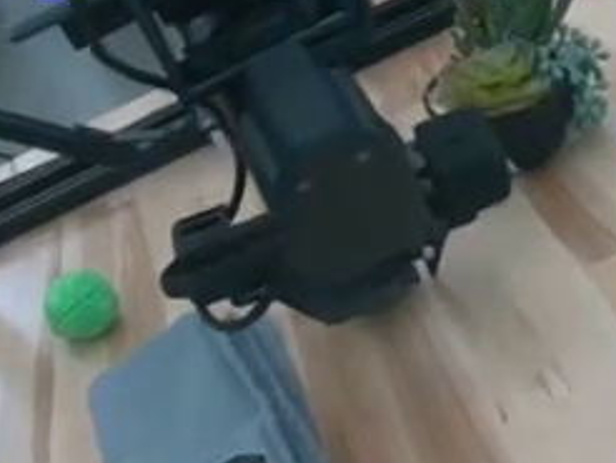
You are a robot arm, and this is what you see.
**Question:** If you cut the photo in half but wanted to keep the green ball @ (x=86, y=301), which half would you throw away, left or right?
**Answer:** Right.

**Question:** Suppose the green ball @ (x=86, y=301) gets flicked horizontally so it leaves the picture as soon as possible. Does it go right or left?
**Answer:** Left.

